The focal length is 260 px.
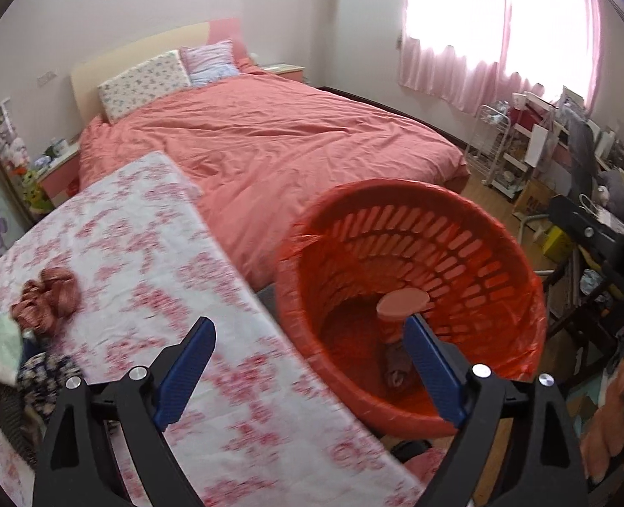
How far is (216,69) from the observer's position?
1541mm

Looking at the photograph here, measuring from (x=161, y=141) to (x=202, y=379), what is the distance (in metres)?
1.15

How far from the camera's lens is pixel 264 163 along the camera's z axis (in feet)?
2.51

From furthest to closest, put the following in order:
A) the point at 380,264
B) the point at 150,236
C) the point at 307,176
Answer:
1. the point at 307,176
2. the point at 380,264
3. the point at 150,236

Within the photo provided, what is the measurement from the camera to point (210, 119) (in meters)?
1.07

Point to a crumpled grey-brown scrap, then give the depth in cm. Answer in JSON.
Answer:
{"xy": [396, 370], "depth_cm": 37.6}

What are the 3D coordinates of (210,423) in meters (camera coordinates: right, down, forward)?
(-0.064, 0.107, 0.128)

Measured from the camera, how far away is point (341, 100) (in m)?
1.22

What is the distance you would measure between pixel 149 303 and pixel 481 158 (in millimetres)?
2382

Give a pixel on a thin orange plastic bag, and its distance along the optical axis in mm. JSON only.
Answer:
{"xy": [517, 307], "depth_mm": 210}

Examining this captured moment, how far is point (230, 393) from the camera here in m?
0.14

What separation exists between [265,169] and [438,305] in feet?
1.97

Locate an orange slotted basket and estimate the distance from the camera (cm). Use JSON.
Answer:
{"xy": [417, 235], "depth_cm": 34.0}

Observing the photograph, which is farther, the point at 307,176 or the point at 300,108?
the point at 300,108

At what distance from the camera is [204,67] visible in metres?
1.49

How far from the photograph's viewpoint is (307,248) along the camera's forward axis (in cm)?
23.2

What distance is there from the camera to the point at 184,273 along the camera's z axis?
200 mm

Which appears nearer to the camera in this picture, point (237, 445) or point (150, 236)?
point (237, 445)

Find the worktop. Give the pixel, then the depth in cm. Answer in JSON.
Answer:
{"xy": [152, 269], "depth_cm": 20.1}

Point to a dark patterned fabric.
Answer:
(43, 374)

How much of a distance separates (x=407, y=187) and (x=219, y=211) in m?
0.47

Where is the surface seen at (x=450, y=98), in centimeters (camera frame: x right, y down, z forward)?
(120.3, -133.6, 171.4)
